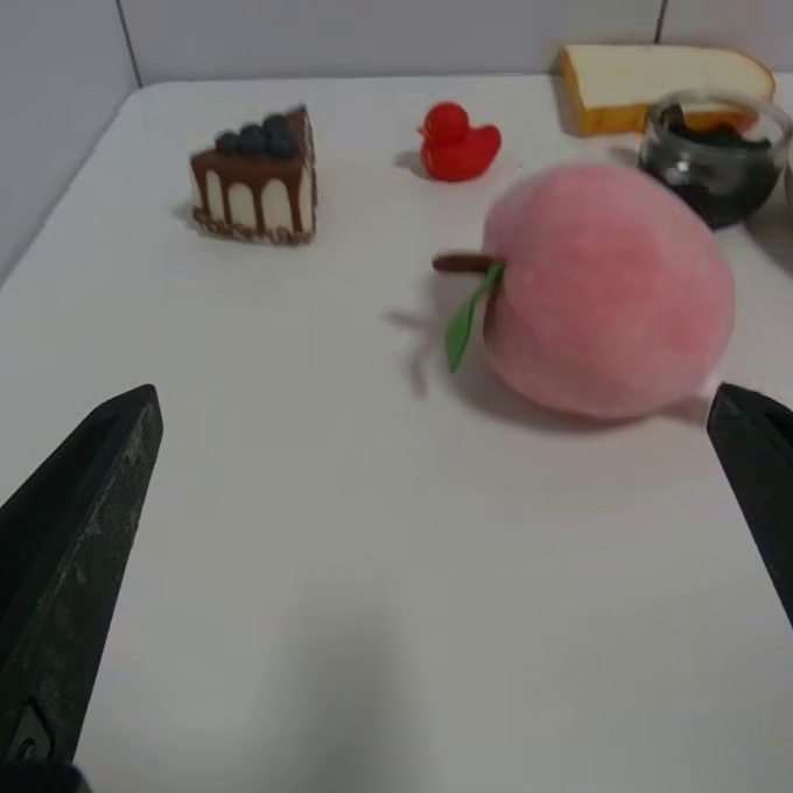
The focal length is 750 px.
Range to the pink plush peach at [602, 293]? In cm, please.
approximately 28.4 centimeters
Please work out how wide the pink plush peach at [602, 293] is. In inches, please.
approximately 4.0 inches
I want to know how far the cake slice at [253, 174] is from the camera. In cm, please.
approximately 40.9 centimeters
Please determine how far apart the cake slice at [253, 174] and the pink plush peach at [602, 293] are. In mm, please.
approximately 213 millimeters
